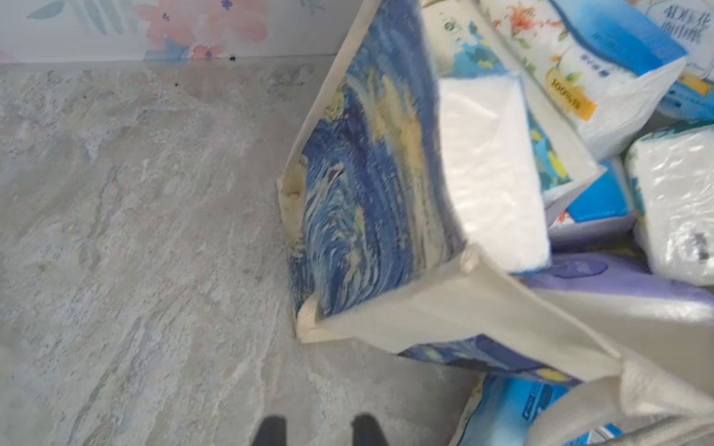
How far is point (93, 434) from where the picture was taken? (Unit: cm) About 35.6 centimeters.
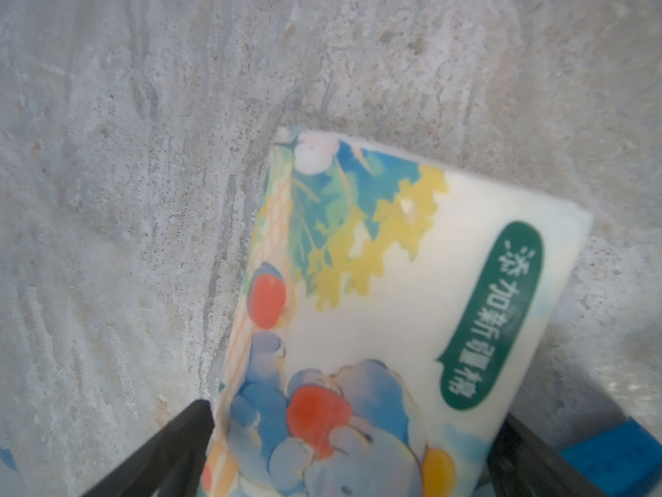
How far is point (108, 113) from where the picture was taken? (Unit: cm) About 17.3 centimeters.
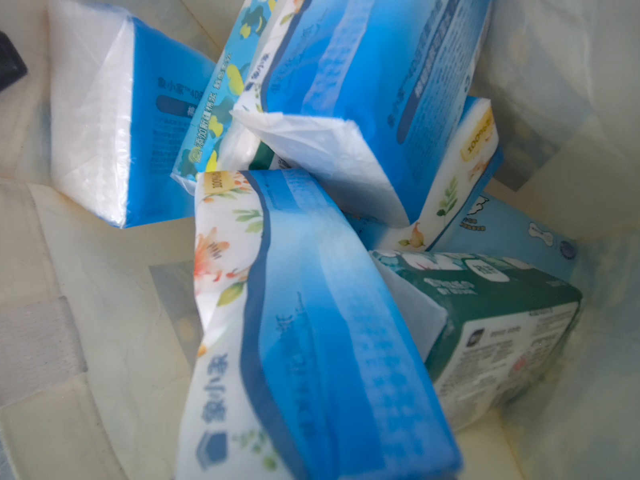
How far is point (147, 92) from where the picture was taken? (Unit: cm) About 13.3 centimeters.
